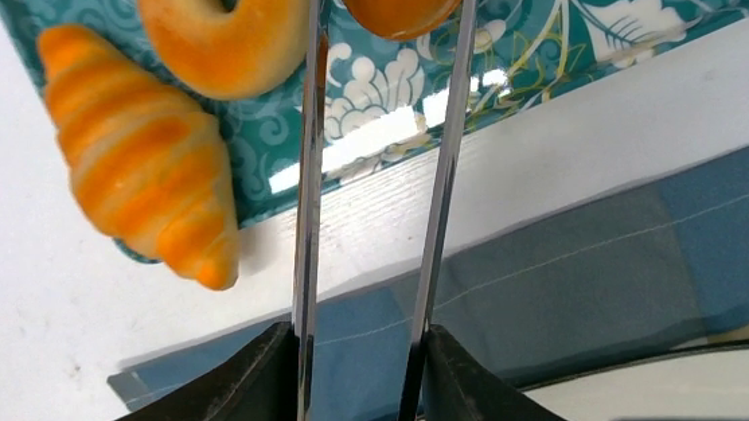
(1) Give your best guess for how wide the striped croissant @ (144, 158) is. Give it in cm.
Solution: Maybe 7.4 centimeters.
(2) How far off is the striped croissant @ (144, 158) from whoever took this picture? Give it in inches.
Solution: I'd say 9.2 inches.
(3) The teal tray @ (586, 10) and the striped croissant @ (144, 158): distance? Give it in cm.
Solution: They're about 20.6 centimeters apart.
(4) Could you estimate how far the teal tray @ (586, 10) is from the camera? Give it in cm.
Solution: Approximately 22.8 centimeters.
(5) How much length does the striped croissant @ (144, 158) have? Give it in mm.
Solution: Looks like 122 millimeters.
